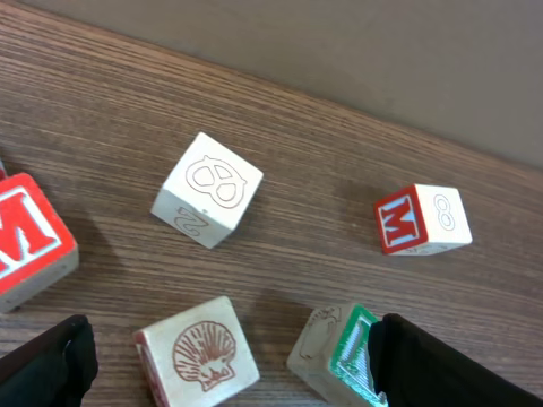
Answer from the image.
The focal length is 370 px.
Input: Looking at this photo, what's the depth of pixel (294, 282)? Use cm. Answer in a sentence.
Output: The camera is separated from pixel (294, 282) by 17.7 centimetres.
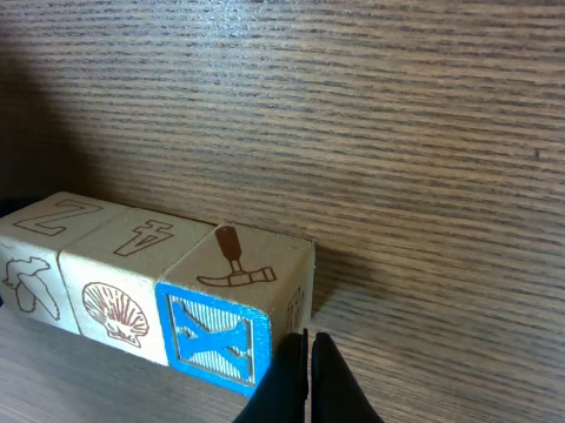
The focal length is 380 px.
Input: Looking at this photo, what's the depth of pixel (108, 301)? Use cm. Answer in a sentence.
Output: The camera is separated from pixel (108, 301) by 9.9 centimetres.
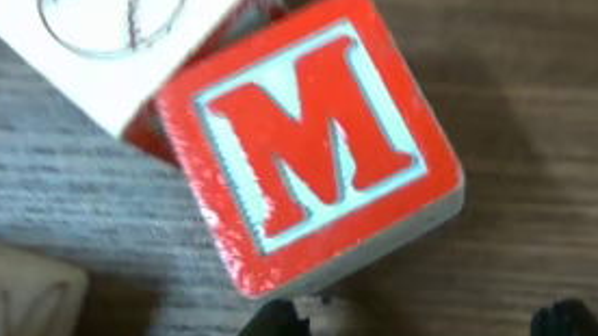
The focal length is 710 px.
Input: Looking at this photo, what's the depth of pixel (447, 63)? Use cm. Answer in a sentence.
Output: The camera is separated from pixel (447, 63) by 11.9 centimetres.
